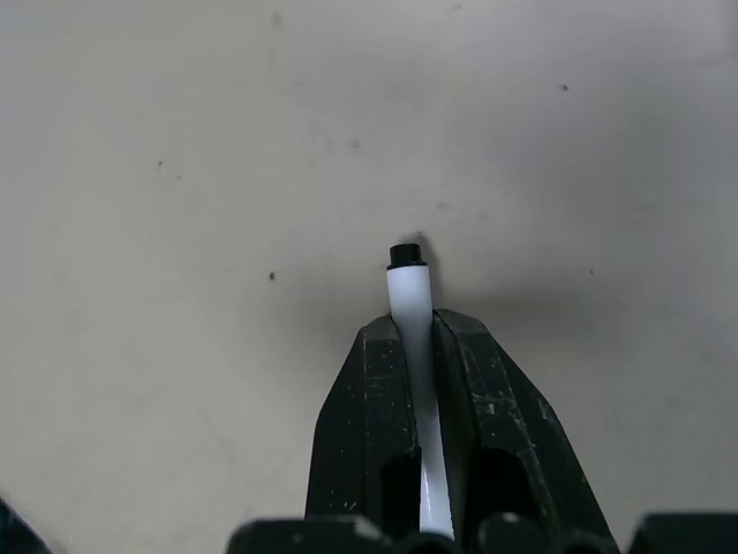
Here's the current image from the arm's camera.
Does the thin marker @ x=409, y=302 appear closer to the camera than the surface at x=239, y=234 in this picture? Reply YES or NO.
YES
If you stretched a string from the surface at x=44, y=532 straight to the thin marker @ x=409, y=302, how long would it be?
5.0 inches
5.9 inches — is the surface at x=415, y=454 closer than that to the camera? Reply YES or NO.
YES
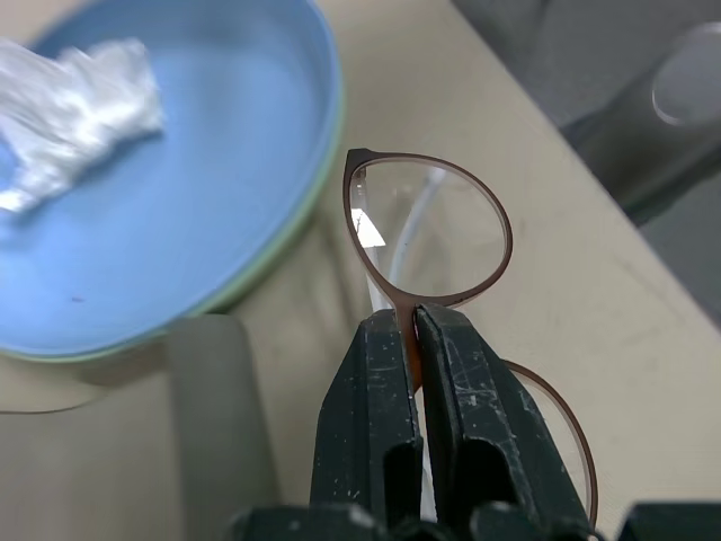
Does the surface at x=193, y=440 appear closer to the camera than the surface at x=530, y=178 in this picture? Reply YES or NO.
YES
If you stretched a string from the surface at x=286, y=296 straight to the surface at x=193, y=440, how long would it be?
2.1 inches
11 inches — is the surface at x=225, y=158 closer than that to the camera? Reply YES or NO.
YES
